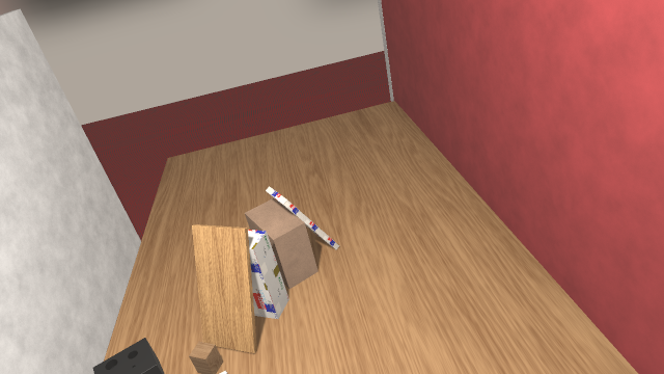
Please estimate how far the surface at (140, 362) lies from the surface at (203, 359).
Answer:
10.7 centimeters
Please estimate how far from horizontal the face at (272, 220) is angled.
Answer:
0°
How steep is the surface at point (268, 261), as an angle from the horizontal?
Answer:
90°
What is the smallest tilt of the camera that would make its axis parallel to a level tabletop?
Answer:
31°
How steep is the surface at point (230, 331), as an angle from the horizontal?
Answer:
67°
